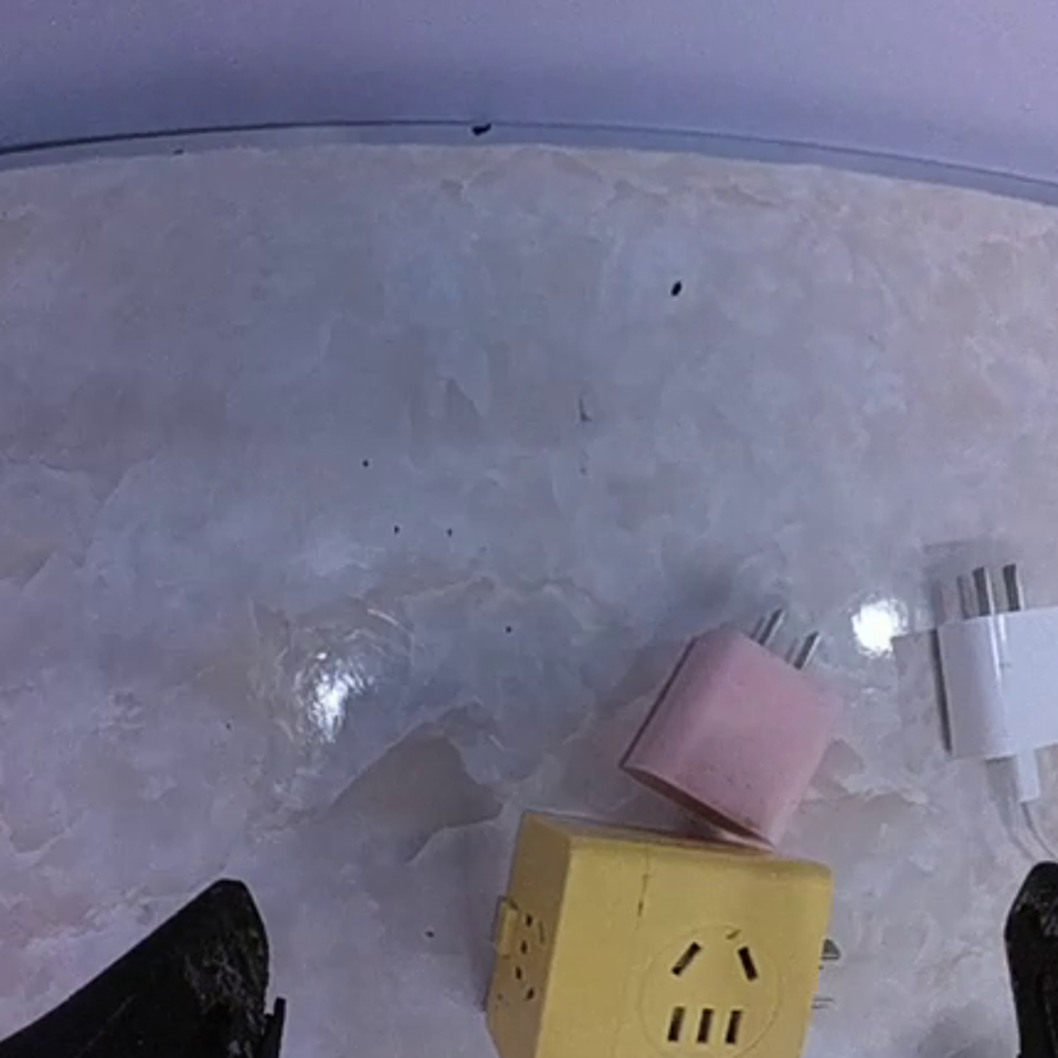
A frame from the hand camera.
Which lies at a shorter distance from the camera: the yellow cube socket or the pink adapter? The yellow cube socket
